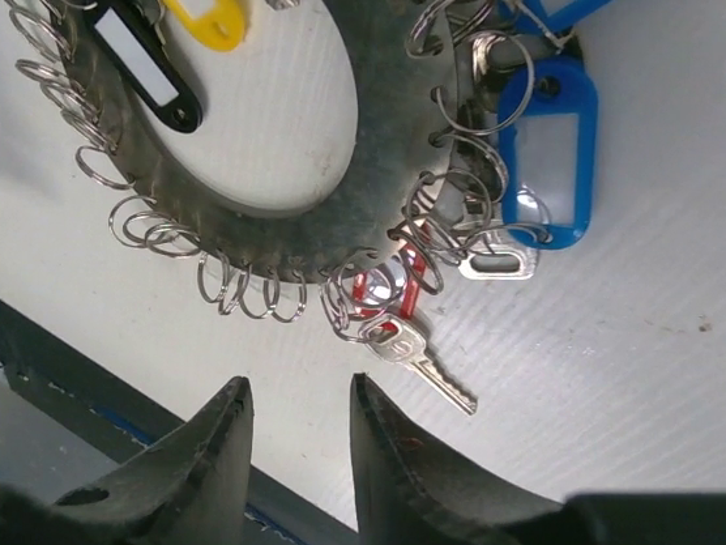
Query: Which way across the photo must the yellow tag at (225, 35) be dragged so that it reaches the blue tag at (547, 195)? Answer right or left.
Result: Right
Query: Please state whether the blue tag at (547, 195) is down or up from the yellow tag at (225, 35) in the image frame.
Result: Down
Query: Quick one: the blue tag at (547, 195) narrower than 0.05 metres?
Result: Yes
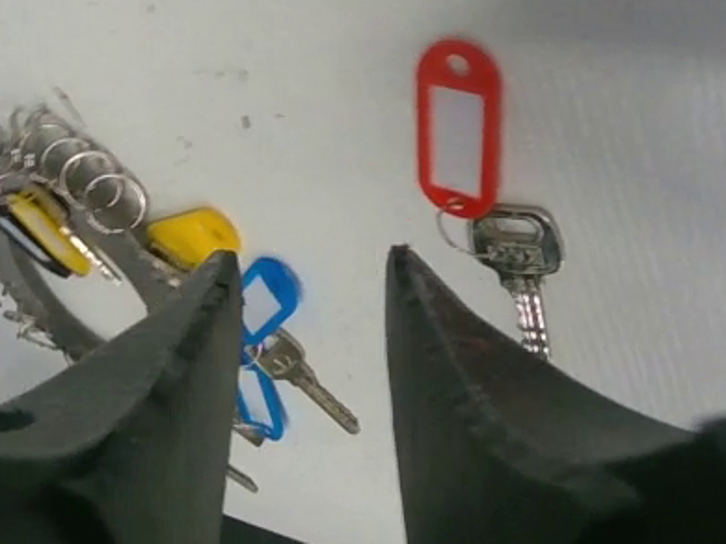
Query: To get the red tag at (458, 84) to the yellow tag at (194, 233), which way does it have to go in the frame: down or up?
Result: Down
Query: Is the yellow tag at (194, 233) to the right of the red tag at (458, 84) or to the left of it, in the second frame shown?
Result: Left
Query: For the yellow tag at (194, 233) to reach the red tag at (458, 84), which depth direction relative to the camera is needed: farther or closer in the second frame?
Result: Closer
